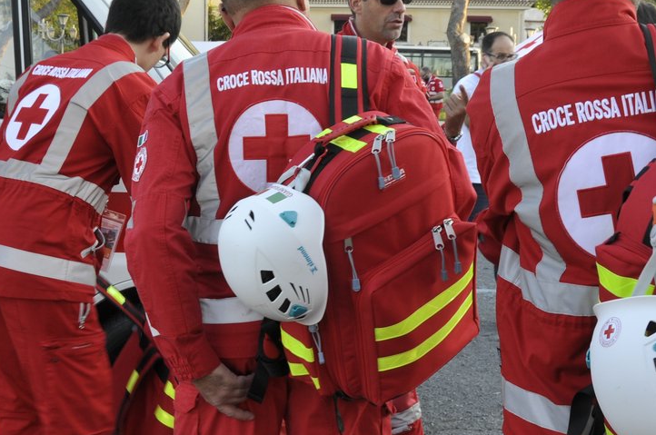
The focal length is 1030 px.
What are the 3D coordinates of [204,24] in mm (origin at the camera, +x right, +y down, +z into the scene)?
(-5584, -8711, 46165)

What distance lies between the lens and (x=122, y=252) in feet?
14.3

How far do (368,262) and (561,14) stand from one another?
2.28 feet

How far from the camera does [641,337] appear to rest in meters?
1.87

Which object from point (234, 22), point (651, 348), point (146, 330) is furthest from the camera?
point (146, 330)

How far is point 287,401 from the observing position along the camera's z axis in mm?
2619

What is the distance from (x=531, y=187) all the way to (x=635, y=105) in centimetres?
27

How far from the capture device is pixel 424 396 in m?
5.95

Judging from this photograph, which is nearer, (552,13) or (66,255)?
(552,13)

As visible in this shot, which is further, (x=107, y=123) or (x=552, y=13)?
(x=107, y=123)

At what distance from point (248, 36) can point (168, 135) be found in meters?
0.34

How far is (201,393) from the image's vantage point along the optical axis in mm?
2555

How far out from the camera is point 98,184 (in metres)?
3.39

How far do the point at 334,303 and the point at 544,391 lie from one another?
50 centimetres

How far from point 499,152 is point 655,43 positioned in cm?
39

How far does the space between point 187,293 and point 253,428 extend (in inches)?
15.2

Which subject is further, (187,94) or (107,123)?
(107,123)

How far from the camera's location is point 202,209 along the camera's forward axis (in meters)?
2.64

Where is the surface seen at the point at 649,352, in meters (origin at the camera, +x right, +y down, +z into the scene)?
(0.56, 0.24, 1.86)

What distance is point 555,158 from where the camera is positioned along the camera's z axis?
2.25 m

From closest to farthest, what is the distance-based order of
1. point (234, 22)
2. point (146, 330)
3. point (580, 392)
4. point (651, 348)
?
point (651, 348)
point (580, 392)
point (234, 22)
point (146, 330)

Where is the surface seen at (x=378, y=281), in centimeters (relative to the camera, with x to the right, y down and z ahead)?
(11, 14, 232)

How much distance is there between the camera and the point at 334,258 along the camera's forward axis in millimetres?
2347
